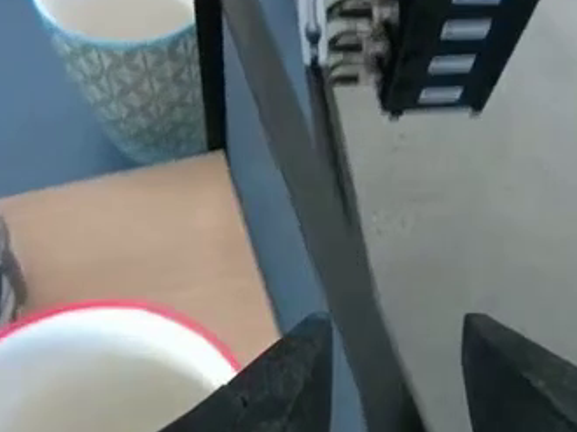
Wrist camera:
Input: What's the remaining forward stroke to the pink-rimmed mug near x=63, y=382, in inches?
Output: ~1.0 inches
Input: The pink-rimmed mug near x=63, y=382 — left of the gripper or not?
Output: yep
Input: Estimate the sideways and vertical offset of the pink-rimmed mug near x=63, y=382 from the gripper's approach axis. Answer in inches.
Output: 3.3 inches left and 1.1 inches down
